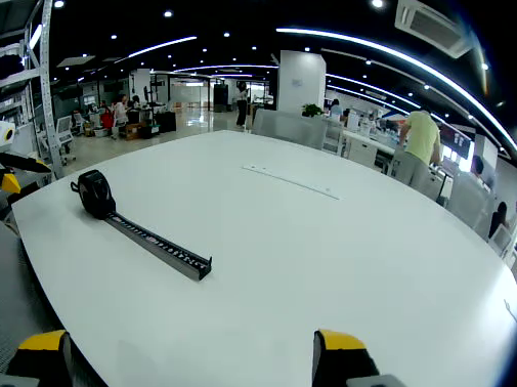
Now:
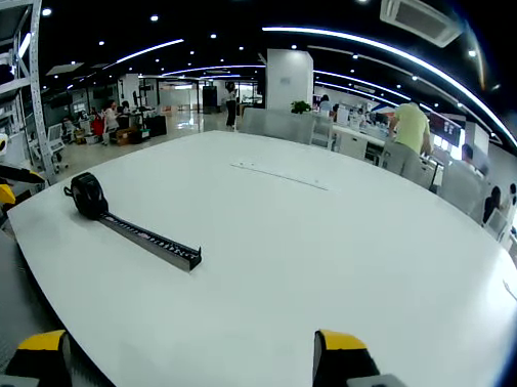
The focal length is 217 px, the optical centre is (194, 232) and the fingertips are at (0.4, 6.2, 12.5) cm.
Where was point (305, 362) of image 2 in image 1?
[304, 364]
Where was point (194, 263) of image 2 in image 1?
[204, 273]
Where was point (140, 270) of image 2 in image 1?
[147, 276]
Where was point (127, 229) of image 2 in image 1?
[135, 232]
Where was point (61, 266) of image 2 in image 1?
[65, 264]
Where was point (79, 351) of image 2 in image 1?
[80, 356]
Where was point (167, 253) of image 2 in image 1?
[176, 260]
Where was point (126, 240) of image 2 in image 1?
[133, 242]
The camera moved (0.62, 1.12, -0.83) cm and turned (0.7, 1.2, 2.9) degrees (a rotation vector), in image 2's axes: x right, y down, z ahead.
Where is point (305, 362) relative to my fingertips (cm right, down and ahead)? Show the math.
Match in image 1: (304, 364)
Lens distortion: too large to triangulate
Depth ≈ 16.5 cm
Right of the camera ≈ 11.0 cm
Down from the camera ≈ 12.8 cm
Offset = (right, down, depth) − fingertips = (11.0, 12.8, 16.5) − (0.4, 6.2, 12.5) = (10.6, 6.6, 4.0) cm
If I closed now, would that point be between the fingertips? no
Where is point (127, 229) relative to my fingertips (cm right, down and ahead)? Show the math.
Match in image 1: (135, 232)
Lens distortion: small
Without the rotation = (135, 232) rotated by (-0.7, -1.2, -2.9) degrees = (130, 238)
Disparity in y = 238 − 229 = 9 px, too small to triangulate
Depth ≈ 34.9 cm
Right of the camera ≈ -11.1 cm
Down from the camera ≈ -0.5 cm
Offset = (right, down, depth) − fingertips = (-11.1, -0.5, 34.9) − (0.4, 6.2, 12.5) = (-11.5, -6.7, 22.4) cm
If I closed now, would that point be between the fingertips? no
